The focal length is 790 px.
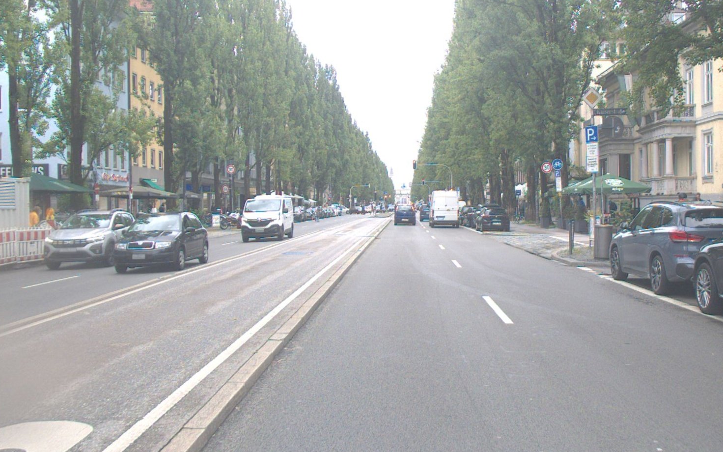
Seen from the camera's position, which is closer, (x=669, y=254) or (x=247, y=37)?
(x=669, y=254)

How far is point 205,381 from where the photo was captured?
649 centimetres

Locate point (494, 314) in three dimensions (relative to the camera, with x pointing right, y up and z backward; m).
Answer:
(1.89, -1.20, -11.19)

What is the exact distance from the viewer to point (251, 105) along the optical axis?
75662 millimetres

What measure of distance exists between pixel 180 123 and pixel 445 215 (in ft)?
63.1

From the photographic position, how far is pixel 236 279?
15.3 m

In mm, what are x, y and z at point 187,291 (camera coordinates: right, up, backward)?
(-2903, -1035, -13474)

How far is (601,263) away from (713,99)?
25.1 m

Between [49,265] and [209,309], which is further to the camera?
[49,265]

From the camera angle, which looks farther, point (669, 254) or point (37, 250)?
point (37, 250)

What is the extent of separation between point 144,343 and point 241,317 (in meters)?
2.18

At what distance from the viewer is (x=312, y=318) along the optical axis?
10842mm

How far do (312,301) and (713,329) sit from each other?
5.58 meters

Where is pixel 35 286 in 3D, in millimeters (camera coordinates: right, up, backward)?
(-6895, -1207, -17255)

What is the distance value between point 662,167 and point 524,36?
11959 millimetres

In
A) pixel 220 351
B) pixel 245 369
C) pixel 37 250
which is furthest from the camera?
pixel 37 250

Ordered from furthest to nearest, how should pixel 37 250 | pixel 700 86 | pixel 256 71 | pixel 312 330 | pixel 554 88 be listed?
pixel 256 71
pixel 554 88
pixel 700 86
pixel 37 250
pixel 312 330

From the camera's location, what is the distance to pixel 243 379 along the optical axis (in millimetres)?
6663

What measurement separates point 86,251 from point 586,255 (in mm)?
13833

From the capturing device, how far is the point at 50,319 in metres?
10.5

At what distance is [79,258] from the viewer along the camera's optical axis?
22429 mm

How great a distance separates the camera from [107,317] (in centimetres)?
1068

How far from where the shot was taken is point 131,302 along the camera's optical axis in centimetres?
1231
